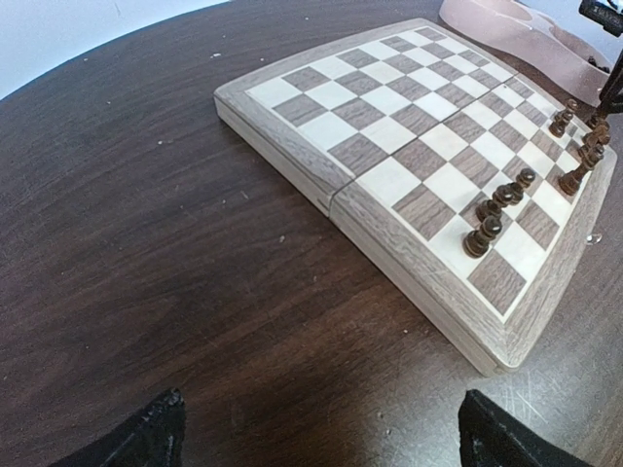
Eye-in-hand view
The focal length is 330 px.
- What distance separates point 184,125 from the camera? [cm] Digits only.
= 25.2
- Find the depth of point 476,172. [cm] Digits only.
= 20.5
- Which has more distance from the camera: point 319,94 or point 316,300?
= point 319,94
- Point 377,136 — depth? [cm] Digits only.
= 21.5
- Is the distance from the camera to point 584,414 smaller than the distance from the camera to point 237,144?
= Yes.
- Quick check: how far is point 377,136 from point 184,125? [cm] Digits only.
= 16.2
